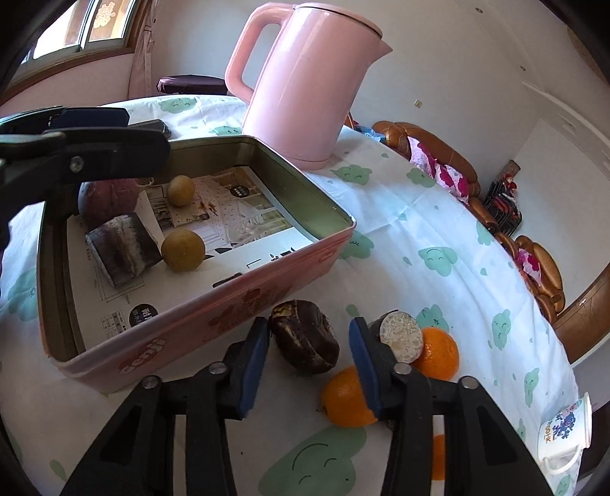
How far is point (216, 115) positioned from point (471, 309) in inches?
18.82

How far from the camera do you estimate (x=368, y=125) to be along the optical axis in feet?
7.380

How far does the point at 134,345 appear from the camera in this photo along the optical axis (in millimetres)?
68

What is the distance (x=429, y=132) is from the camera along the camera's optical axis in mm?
2352

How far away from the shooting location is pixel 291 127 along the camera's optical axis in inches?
10.06

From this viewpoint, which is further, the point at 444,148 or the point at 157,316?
the point at 444,148

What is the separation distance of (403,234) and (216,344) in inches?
10.01

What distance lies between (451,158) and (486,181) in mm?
1410

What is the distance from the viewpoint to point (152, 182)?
0.170 metres

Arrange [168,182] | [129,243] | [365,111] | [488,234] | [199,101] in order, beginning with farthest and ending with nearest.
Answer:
[365,111] → [199,101] → [488,234] → [168,182] → [129,243]

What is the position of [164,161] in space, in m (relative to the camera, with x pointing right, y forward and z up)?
(-0.055, 0.071, 0.039)

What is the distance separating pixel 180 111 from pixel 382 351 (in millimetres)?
416

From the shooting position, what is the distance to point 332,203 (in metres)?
0.176

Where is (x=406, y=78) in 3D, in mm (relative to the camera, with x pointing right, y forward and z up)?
(1089, 1813, 2028)

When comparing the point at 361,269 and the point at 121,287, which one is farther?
the point at 361,269

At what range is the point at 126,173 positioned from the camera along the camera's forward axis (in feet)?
0.198

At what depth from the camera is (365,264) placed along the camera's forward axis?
210 mm

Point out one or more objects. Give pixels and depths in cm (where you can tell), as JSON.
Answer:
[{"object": "dark brown cane chunk", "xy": [402, 337], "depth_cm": 13.0}, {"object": "white printed mug", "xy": [564, 431]}, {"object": "box wall", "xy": [214, 301], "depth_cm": 9.4}]
